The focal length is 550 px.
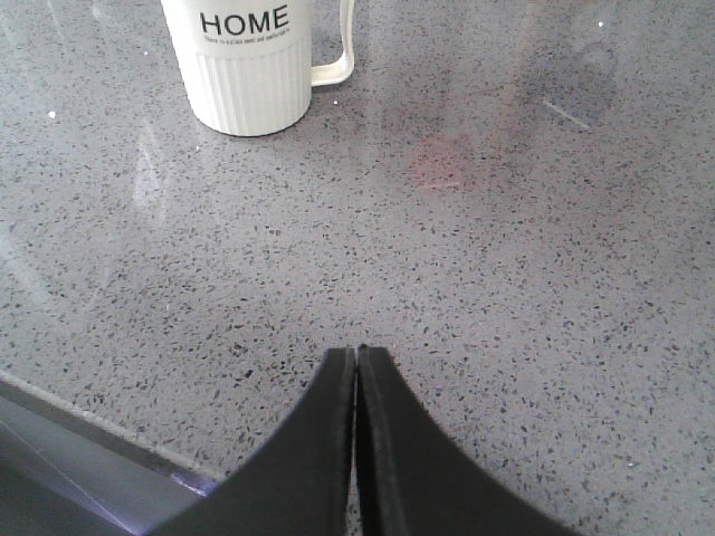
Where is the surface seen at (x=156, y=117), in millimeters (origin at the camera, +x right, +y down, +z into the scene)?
(-119, -83, 335)

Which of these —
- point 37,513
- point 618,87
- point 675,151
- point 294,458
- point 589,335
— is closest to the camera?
point 294,458

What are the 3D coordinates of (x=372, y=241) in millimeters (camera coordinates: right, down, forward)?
(10, -7, 284)

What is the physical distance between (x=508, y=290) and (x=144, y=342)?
6.68 inches

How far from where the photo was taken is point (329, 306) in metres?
0.257

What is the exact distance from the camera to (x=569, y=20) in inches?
16.96

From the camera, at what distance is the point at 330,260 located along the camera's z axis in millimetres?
275

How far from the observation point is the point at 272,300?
0.258 m

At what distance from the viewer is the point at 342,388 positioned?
9.4cm

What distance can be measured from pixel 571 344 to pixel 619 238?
0.077 m

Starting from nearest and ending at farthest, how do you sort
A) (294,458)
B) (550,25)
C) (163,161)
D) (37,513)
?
(294,458) < (37,513) < (163,161) < (550,25)

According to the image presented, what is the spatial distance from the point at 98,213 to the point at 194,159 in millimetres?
60

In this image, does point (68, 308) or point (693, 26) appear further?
point (693, 26)

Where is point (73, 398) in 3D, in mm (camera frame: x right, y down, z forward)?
(-115, 59, 227)

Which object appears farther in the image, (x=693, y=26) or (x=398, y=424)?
(x=693, y=26)

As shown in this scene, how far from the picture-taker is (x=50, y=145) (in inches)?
12.47

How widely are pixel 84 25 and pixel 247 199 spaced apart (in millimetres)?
206

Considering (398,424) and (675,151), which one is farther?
(675,151)

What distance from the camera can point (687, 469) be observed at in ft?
0.704

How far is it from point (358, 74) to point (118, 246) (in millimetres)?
196

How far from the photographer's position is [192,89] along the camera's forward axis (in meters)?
0.319

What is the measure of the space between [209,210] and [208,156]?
42 millimetres

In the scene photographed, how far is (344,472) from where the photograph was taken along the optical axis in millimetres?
71
